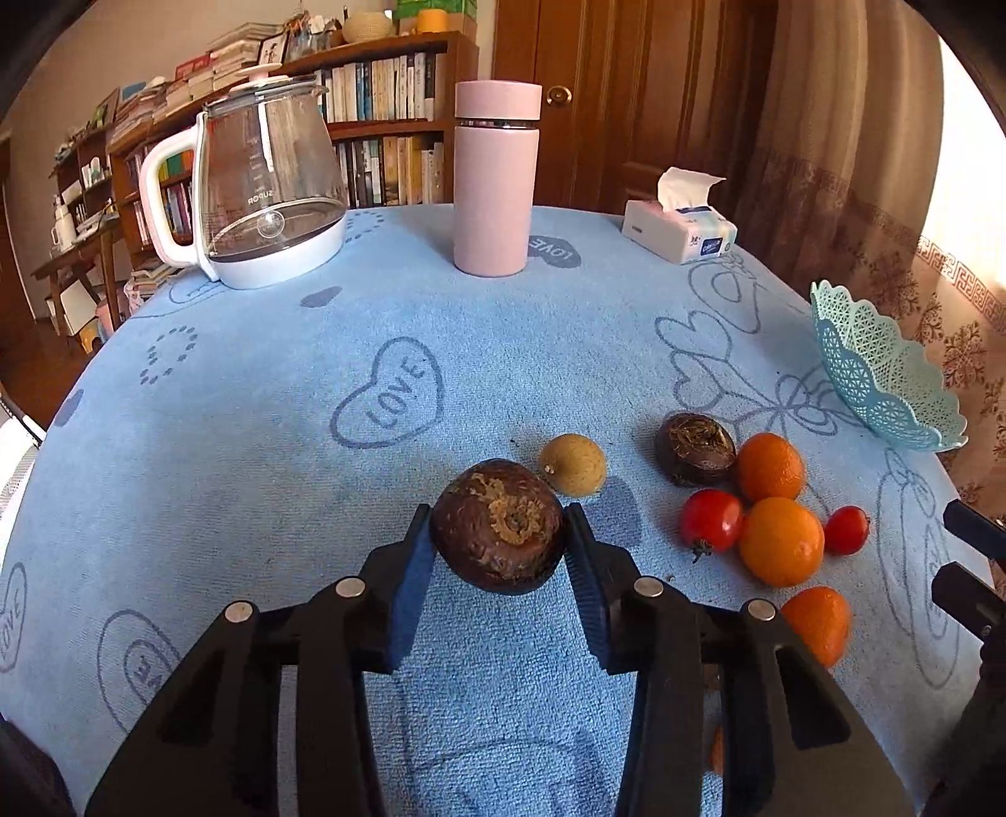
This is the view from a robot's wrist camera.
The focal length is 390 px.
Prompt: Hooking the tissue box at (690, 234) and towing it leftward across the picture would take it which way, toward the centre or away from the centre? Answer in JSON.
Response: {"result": "toward the centre"}

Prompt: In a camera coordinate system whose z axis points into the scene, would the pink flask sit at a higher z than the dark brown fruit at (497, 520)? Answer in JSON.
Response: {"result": "yes"}

